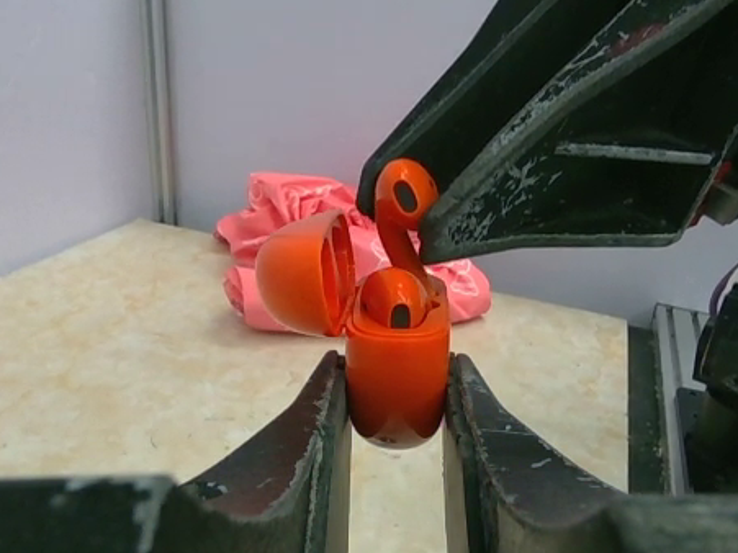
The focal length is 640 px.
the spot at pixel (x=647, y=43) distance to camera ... 12.4 centimetres
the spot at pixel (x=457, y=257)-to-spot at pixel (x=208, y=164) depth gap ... 83.5 centimetres
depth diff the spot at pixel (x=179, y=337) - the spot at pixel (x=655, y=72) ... 51.5 centimetres
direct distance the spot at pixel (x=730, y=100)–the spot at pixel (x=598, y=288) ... 71.2 centimetres
